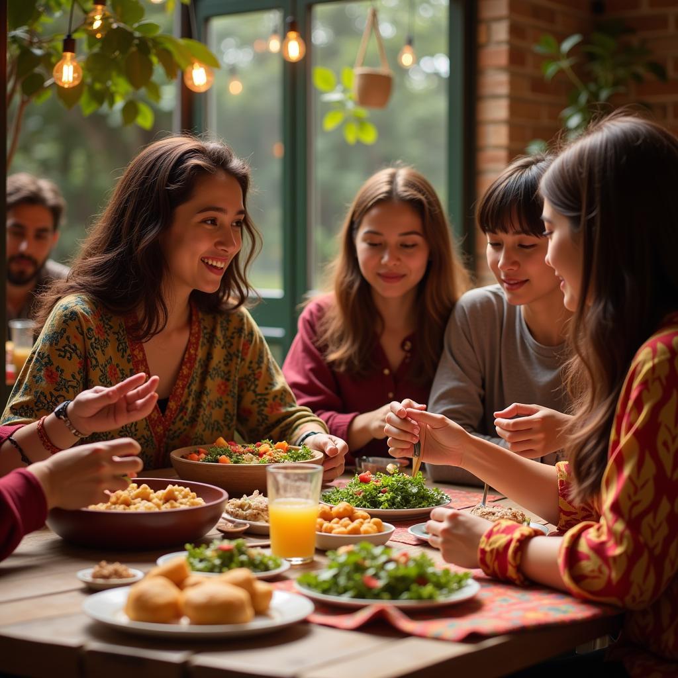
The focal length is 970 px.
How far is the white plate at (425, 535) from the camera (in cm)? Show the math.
Edge pixels: (408, 532), (550, 531)
True size ≈ 25.5 cm
Size in the image = √((550 − 408)² + (532 − 531)²) = 142 px
Distance = focal length × true size / size in the image = 970 × 25.5 / 142 = 174.2 cm
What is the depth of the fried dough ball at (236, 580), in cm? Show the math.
Edge pixels: (219, 575), (253, 592)
True size ≈ 4.9 cm
Size in the image = √((253 − 219)² + (592 − 575)²) = 38 px
Distance = focal length × true size / size in the image = 970 × 4.9 / 38 = 125.1 cm
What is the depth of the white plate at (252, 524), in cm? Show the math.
Edge pixels: (222, 517), (269, 529)
True size ≈ 8.7 cm
Size in the image = √((269 − 222)² + (529 − 517)²) = 49 px
Distance = focal length × true size / size in the image = 970 × 8.7 / 49 = 172.2 cm
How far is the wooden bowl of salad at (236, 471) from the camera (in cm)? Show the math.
Edge pixels: (170, 456), (322, 463)
True size ≈ 31.4 cm
Size in the image = √((322 − 170)² + (463 − 456)²) = 152 px
Distance = focal length × true size / size in the image = 970 × 31.4 / 152 = 200.4 cm
